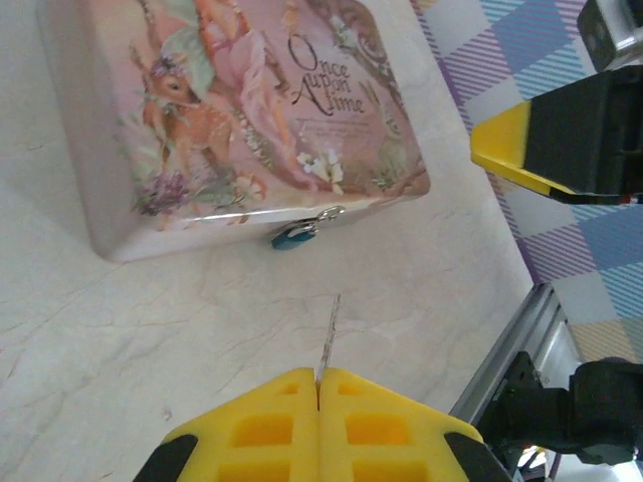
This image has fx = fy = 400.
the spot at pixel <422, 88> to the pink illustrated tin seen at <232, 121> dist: 44.3 cm
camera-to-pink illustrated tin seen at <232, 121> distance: 20.8 cm
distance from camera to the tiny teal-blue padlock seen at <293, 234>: 27.1 cm
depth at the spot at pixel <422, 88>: 57.1 cm
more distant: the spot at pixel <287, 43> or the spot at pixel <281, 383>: The spot at pixel <287, 43>
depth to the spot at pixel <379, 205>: 30.1 cm
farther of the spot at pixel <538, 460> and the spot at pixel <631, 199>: The spot at pixel <538, 460>
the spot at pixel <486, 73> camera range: 66.1 cm
